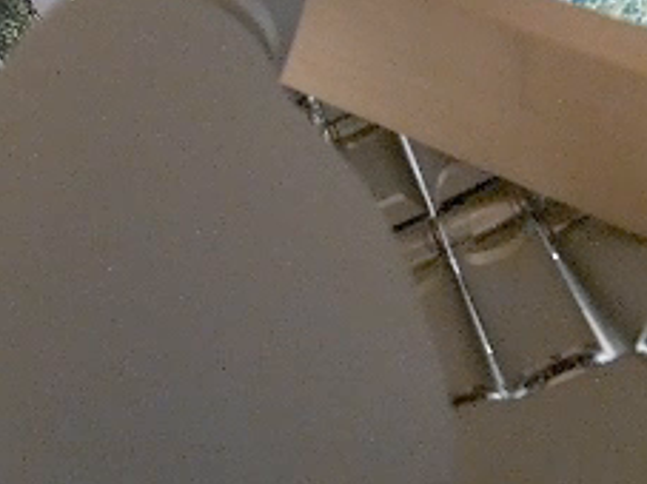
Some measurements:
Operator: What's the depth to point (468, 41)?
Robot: approximately 0.110 meters
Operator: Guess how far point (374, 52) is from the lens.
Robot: approximately 0.121 meters
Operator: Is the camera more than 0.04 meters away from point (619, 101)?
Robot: yes
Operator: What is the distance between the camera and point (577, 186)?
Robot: approximately 0.116 meters
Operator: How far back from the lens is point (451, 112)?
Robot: approximately 0.120 meters
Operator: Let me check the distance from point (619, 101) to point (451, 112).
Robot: approximately 0.030 meters
